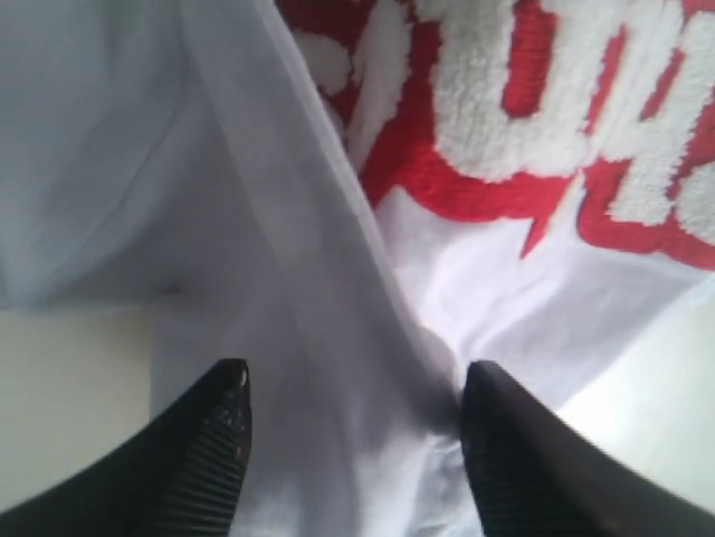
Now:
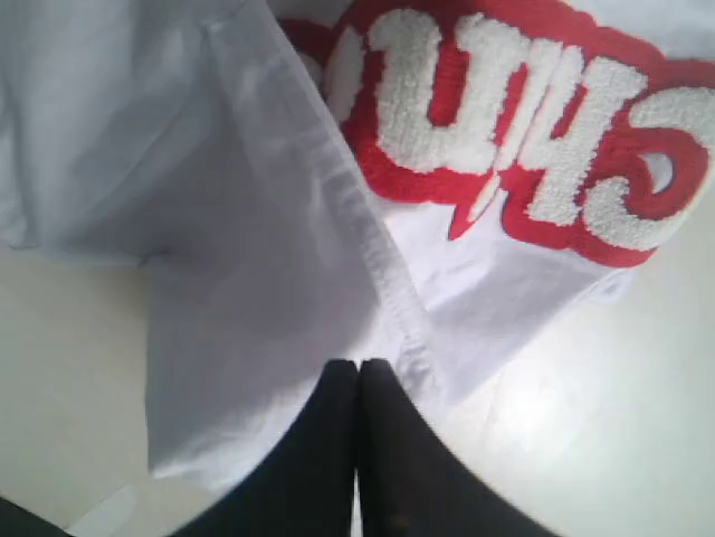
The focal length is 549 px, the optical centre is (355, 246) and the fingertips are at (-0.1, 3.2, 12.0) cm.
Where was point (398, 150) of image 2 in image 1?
[463, 154]
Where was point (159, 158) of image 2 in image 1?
[153, 185]
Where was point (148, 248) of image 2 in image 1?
[153, 289]
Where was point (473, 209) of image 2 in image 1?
[552, 219]
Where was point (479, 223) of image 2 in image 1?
[552, 231]
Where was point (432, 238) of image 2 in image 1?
[502, 260]
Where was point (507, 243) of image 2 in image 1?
[584, 251]
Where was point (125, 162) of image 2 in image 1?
[110, 191]
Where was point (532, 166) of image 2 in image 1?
[617, 155]
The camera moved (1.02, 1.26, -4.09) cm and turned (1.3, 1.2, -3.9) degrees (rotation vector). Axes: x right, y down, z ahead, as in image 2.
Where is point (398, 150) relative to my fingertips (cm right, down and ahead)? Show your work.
In image 1: (463, 154)
Lens distortion: small
Corrected for the turn = (463, 154) rotated by (-1.3, -1.2, 3.9) degrees = (456, 174)
Disparity in x = 456 - 398 = 58 px
Pixels from centre = 456 - 355 = 101 px
Depth = (focal length * move right - pixels from centre * move ahead) / disparity = (549 * 1.02 - 101 * (-4.09)) / 58 = (559.98 - (-413.09)) / 58 = 973.07 / 58 = 16.8 cm
Right of the camera = (x - centre x) * depth / focal length = (398 - 355) * 16.8 / 549 = 1.3 cm
Down from the camera = (y - centre y) * depth / focal length = (150 - 246) * 16.8 / 549 = -2.9 cm
Offset = (right, down, depth) - fingertips = (1.3, -2.9, 16.8) - (-0.1, 3.2, 12.0) = (1.4, -6.1, 4.8) cm
Between the fingers? no
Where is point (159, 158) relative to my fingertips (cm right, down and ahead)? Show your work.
In image 1: (153, 185)
Lens distortion: small
Corrected for the turn = (153, 185) rotated by (-1.3, -1.2, 3.9) degrees = (145, 183)
Disparity in y = 183 - 158 = 25 px
Pixels from centre = 183 - 246 = -63 px
Depth = (focal length * move down - pixels from centre * move ahead) / disparity = (549 * 1.26 - (-63) * (-4.09)) / 25 = (691.74 - 257.67) / 25 = 434.07 / 25 = 17.4 cm
Right of the camera = (x - centre x) * depth / focal length = (159 - 355) * 17.4 / 549 = -6.2 cm
Down from the camera = (y - centre y) * depth / focal length = (158 - 246) * 17.4 / 549 = -2.8 cm
Offset = (right, down, depth) - fingertips = (-6.2, -2.8, 17.4) - (-0.1, 3.2, 12.0) = (-6.1, -6.0, 5.4) cm
Between the fingers? no
